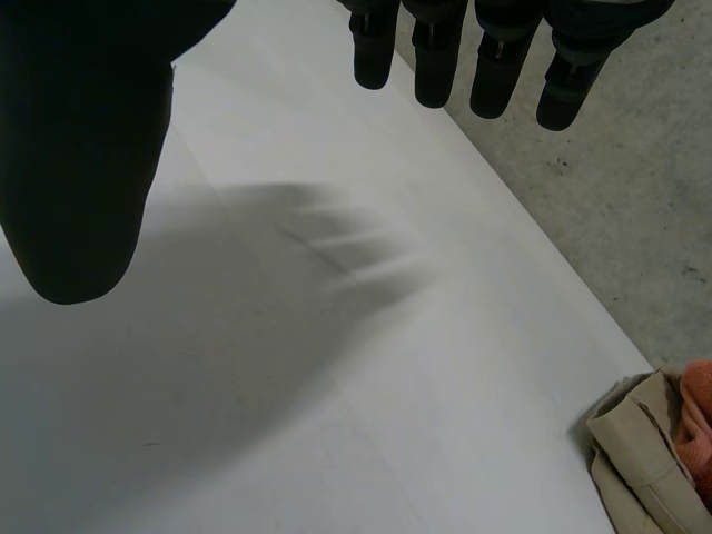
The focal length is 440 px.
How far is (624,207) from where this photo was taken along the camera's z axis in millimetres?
566

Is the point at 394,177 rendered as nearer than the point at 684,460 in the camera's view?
No

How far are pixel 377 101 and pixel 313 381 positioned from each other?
33.8 centimetres

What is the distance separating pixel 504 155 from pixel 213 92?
50.8 centimetres

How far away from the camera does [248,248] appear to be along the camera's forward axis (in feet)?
0.573

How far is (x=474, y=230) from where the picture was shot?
38.6 cm

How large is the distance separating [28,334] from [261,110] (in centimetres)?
18.6

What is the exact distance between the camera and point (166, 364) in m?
0.122

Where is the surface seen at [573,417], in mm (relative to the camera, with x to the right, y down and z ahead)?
(145, 101, 285)

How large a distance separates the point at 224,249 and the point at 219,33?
0.187m

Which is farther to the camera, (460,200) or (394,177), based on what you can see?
(460,200)

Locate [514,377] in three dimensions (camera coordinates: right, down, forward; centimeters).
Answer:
(9.8, 6.9, 26.4)

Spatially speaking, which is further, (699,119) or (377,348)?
(699,119)

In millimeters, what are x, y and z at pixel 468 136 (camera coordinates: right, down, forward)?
(176, -191, 659)

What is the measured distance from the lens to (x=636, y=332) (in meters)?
0.579

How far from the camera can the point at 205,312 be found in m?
0.142

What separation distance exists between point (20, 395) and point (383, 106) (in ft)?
1.297

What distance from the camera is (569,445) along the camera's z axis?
258 mm

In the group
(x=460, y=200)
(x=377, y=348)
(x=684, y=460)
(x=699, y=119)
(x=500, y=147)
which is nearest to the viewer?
(x=377, y=348)

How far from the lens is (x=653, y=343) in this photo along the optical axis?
1.871 ft

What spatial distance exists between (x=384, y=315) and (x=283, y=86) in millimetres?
179

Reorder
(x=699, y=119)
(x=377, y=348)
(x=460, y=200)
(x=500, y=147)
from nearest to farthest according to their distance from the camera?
1. (x=377, y=348)
2. (x=460, y=200)
3. (x=699, y=119)
4. (x=500, y=147)

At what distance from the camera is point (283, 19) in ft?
1.272
